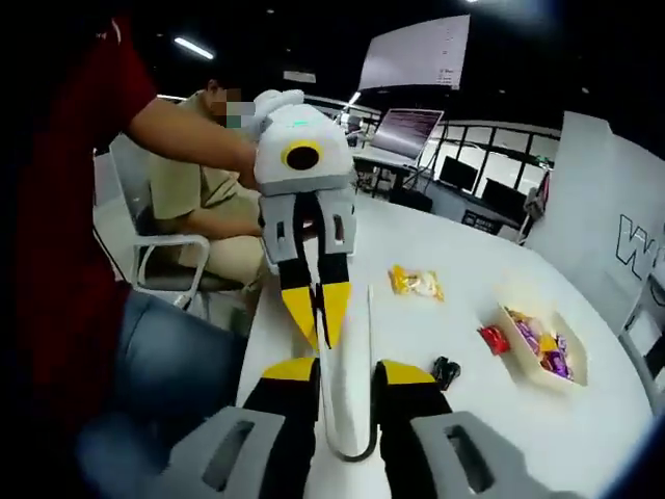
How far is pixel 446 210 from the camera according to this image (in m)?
2.23

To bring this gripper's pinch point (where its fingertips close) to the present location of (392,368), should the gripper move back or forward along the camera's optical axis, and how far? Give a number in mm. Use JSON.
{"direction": "back", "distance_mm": 29}

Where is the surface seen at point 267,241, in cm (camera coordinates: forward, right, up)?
(16.4, -6.1, 1.4)

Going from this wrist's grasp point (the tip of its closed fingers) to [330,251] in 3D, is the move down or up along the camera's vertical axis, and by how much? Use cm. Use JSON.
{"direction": "up", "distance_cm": 6.2}

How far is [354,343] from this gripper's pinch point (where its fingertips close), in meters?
0.05

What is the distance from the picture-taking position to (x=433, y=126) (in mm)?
611

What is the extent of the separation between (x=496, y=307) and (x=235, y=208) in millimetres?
755

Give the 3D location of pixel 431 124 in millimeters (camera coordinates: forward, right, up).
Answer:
(621, 303, 477)

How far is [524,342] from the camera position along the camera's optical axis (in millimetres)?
170

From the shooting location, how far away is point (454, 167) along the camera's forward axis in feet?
8.02

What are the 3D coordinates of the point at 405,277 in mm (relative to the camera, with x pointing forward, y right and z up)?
(272, 77, -22)

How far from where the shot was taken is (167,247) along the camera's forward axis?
55.2 centimetres

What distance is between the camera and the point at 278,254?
0.16m

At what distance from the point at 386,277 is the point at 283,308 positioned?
0.14 m

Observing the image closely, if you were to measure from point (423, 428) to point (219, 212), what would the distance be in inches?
28.18

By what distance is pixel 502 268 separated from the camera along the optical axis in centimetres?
44.5

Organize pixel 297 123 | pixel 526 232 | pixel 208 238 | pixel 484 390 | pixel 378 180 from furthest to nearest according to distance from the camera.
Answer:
pixel 378 180, pixel 526 232, pixel 208 238, pixel 484 390, pixel 297 123

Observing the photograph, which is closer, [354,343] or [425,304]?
[354,343]

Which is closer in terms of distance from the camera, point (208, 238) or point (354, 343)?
point (354, 343)

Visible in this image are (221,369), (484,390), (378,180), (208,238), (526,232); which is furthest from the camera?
(378,180)

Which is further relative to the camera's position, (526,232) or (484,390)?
(526,232)

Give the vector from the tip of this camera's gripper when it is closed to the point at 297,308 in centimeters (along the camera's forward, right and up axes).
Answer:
(2.0, -4.4, 2.2)

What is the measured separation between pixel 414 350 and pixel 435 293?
0.335 feet

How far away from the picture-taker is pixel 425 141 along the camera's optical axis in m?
0.64

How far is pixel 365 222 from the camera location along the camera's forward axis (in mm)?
445

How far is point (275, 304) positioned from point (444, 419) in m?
0.17

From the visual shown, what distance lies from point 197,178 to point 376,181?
4.21 metres
